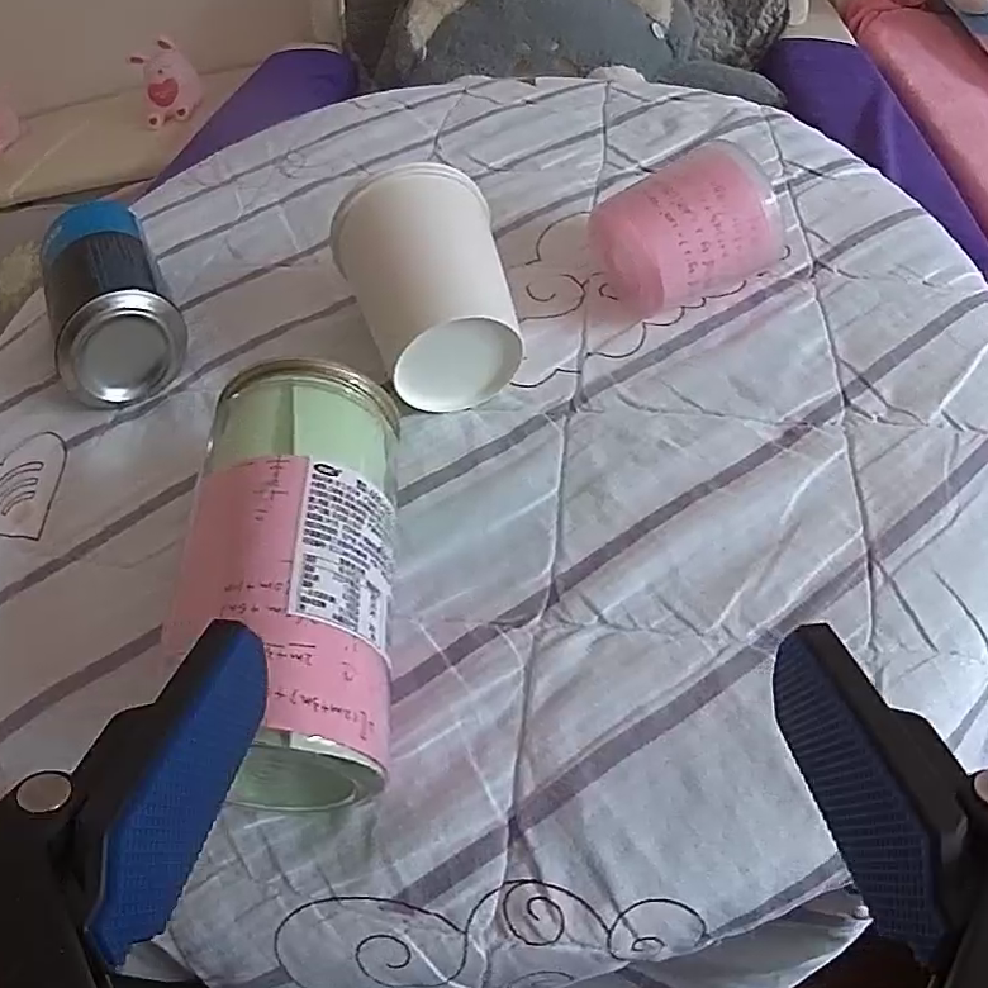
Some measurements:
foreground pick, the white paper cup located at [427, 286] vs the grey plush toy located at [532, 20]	The white paper cup
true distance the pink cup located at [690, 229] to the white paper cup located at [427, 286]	0.110 m
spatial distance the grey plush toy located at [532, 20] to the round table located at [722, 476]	0.843 m
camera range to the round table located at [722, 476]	0.275 m
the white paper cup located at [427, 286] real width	0.060 m
